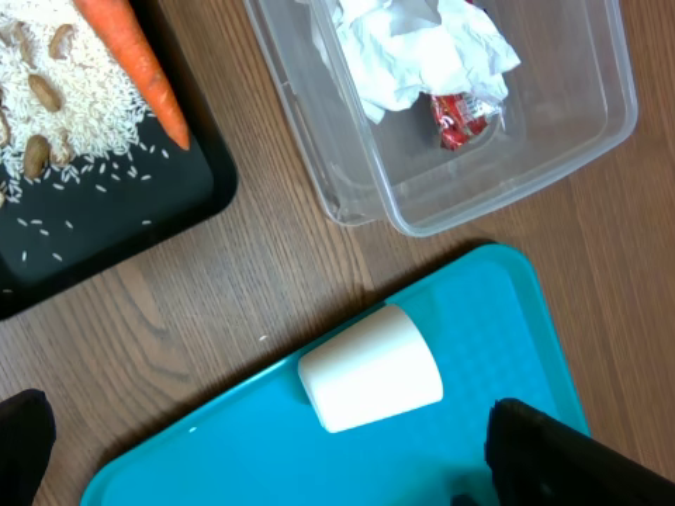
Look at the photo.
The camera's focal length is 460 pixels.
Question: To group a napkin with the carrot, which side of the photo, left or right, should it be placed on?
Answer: left

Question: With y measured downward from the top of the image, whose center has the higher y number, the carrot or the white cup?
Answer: the white cup

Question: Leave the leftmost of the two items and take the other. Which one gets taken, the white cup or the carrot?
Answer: the white cup

